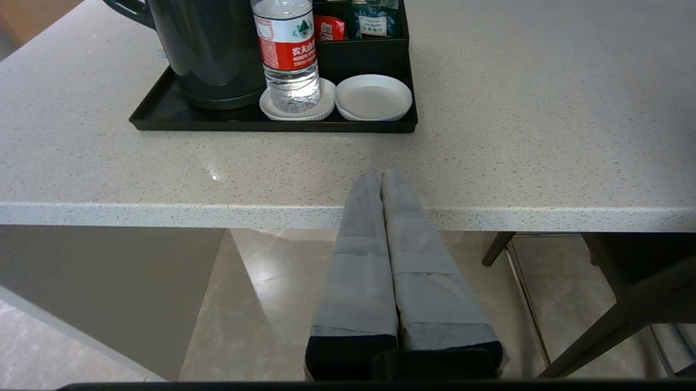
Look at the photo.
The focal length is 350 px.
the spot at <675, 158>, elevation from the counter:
0.0 in
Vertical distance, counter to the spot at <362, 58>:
1.5 in
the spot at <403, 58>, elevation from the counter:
1.5 in
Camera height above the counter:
10.9 in
